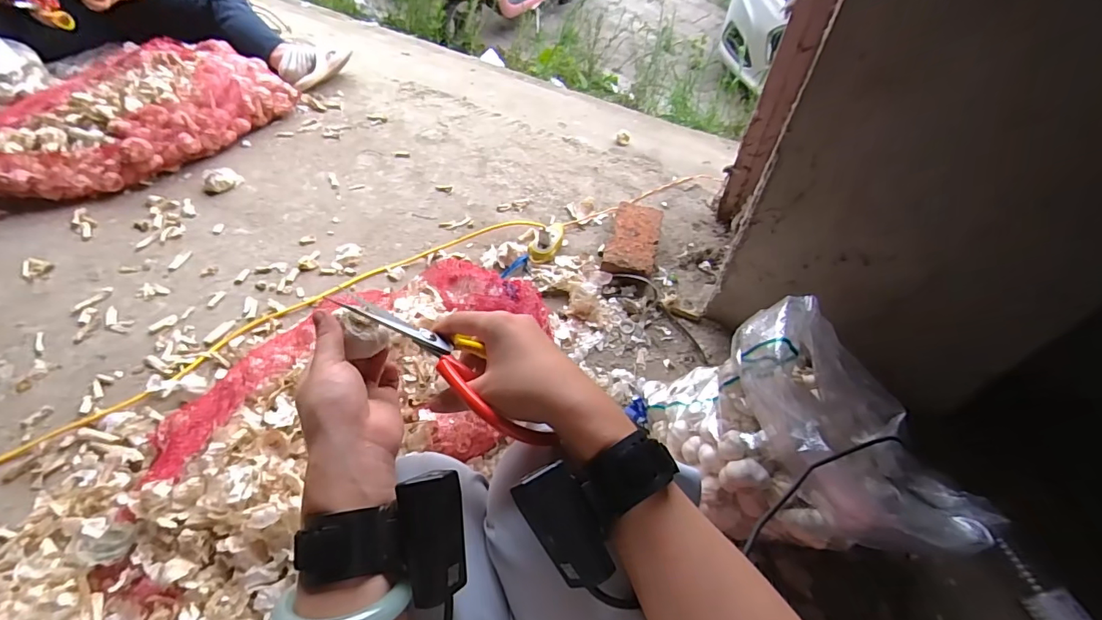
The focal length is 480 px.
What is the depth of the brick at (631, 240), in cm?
110.8
